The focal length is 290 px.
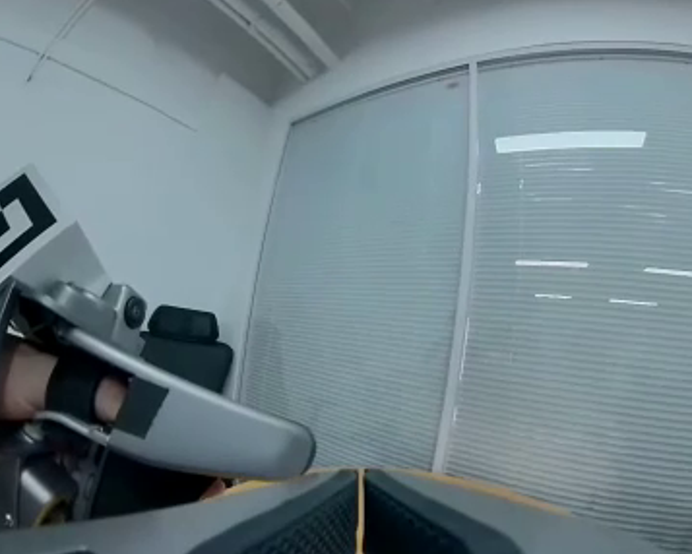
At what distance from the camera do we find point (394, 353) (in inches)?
40.56

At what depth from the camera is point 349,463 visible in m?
1.001

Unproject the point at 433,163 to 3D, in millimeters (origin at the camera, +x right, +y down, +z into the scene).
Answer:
(345, -463, 1140)

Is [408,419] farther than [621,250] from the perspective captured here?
Yes

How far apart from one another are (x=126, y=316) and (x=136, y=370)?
0.072 m

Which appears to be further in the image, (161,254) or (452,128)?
(161,254)

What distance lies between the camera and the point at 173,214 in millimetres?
1429

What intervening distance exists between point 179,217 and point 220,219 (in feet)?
0.762

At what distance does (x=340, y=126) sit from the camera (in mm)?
1522

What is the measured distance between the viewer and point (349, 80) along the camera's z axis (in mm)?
1577

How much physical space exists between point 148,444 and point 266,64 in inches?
98.08

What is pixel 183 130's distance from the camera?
1.474m

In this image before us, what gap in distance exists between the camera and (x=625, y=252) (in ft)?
2.214

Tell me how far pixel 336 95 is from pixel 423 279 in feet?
4.073

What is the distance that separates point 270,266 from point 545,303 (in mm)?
1273

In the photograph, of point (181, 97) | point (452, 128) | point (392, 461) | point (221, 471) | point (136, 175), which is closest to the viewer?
point (221, 471)

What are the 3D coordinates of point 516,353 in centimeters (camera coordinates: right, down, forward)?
(52.2, 22.3, 79.6)

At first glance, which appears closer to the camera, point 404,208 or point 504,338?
point 504,338

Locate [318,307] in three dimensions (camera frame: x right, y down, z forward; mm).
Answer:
(-121, 132, 1291)

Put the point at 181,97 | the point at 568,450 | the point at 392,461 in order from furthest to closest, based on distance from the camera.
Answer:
the point at 181,97 > the point at 392,461 > the point at 568,450

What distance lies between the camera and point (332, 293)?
126.6 cm

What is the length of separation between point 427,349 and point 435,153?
78.1 cm

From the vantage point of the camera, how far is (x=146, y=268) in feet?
4.308
